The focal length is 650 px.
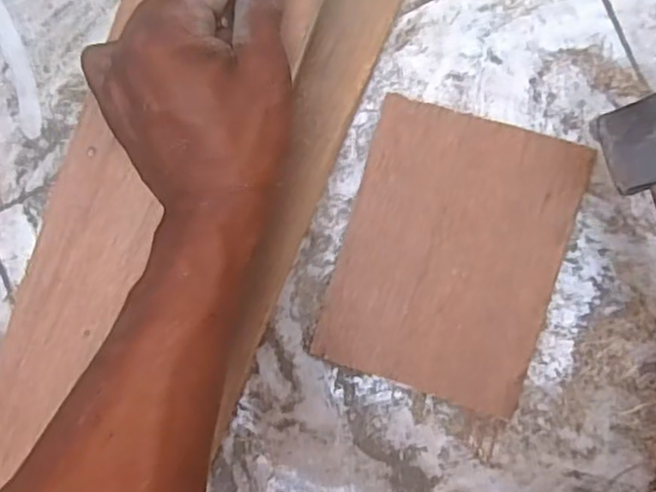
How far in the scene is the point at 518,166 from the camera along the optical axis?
36.1 centimetres

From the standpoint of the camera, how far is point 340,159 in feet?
1.267

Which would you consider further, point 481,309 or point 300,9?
point 481,309

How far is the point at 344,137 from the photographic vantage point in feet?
1.256

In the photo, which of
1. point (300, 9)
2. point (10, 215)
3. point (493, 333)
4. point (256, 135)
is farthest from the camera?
point (10, 215)

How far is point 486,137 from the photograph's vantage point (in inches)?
14.34

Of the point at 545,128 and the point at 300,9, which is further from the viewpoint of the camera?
the point at 545,128

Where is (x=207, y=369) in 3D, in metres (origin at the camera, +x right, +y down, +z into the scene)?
(-0.047, 0.048, 0.253)

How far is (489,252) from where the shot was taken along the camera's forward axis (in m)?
0.364

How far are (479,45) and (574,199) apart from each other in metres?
0.103

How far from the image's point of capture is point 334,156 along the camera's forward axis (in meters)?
0.380

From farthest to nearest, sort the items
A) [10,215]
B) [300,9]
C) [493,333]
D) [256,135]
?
1. [10,215]
2. [493,333]
3. [300,9]
4. [256,135]

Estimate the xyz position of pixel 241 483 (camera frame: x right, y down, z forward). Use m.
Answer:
(-0.053, 0.146, 0.402)

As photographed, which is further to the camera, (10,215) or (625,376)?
(10,215)

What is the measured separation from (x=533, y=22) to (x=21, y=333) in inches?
13.04

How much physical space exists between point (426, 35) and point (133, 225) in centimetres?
19.7

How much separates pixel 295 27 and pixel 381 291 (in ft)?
0.497

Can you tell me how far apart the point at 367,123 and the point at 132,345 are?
0.201m

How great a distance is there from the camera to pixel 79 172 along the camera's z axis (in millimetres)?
347

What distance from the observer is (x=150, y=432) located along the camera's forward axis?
0.226 m

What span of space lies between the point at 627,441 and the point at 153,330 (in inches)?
10.73

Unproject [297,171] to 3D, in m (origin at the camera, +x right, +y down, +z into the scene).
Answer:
(-0.017, -0.042, 0.370)

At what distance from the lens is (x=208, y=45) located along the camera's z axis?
278 mm
